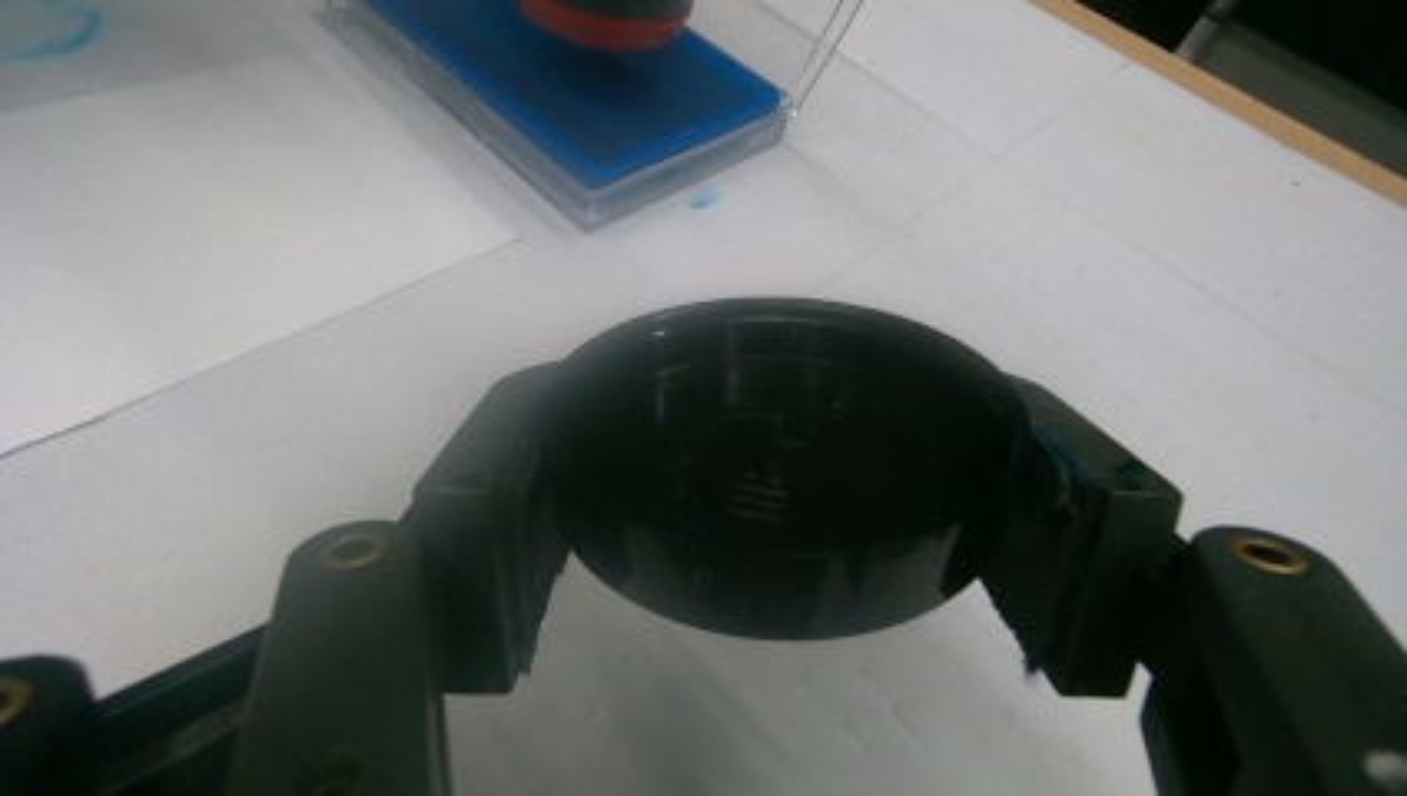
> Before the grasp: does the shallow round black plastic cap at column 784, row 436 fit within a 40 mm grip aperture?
No.
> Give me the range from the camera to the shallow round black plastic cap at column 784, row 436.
0.112 m.
